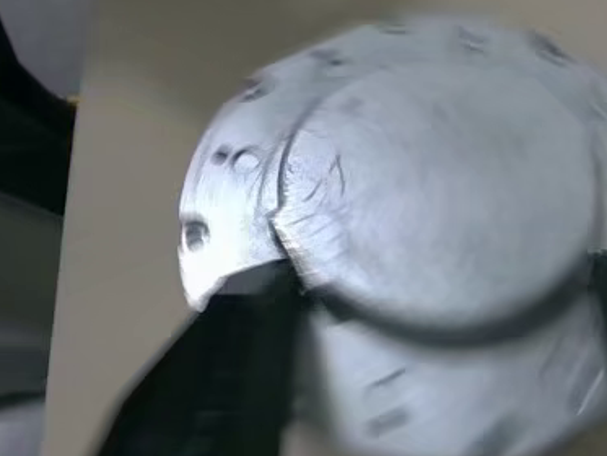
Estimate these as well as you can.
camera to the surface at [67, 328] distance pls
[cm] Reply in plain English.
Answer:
Looking through the camera, the surface at [67, 328] is about 14.9 cm away.
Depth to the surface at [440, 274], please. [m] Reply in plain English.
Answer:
The range from the camera to the surface at [440, 274] is 0.092 m.
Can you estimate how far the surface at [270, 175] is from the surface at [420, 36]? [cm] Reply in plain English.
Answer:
The segment joining the surface at [420, 36] and the surface at [270, 175] has a length of 4.0 cm.
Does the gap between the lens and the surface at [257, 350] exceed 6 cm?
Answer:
Yes.
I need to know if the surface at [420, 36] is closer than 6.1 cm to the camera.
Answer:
No.
